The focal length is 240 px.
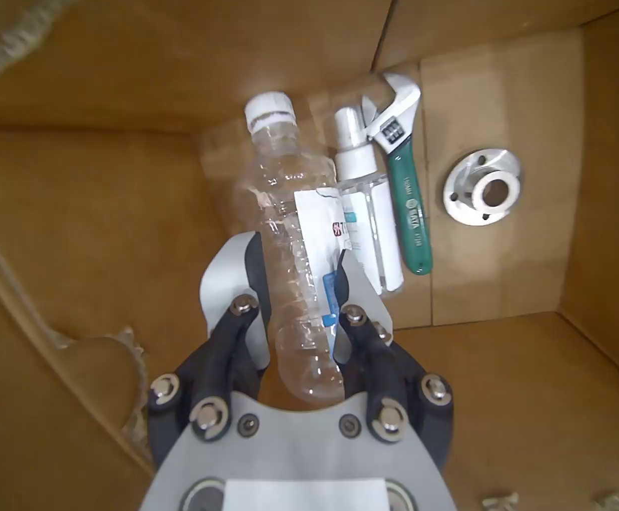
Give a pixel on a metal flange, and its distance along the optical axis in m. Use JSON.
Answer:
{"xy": [483, 189], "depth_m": 0.161}

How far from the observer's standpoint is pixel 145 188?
0.143m

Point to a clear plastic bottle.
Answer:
(285, 189)

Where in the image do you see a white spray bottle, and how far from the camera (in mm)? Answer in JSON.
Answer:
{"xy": [357, 160], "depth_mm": 158}

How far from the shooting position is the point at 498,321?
0.715 ft

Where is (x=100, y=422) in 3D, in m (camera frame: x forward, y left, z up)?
(0.095, 0.093, -0.074)

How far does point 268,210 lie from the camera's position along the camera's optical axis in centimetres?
13.4

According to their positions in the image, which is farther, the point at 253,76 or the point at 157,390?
the point at 253,76

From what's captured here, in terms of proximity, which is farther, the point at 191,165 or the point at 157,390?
the point at 191,165

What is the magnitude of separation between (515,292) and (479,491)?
0.523ft

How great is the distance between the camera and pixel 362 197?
0.163 meters

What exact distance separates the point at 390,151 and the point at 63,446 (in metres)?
0.234

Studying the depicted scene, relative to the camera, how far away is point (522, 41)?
0.145m

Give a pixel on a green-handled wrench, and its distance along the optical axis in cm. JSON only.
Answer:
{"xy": [411, 210], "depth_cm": 18.4}

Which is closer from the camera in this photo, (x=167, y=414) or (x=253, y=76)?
(x=167, y=414)

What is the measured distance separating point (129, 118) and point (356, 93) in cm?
14.7

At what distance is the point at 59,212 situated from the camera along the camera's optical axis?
0.095 m

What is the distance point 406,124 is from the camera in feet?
0.538

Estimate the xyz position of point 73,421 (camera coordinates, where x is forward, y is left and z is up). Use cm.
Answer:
(8.5, 9.7, -6.8)

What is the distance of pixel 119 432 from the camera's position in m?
0.101

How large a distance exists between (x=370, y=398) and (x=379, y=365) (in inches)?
0.49
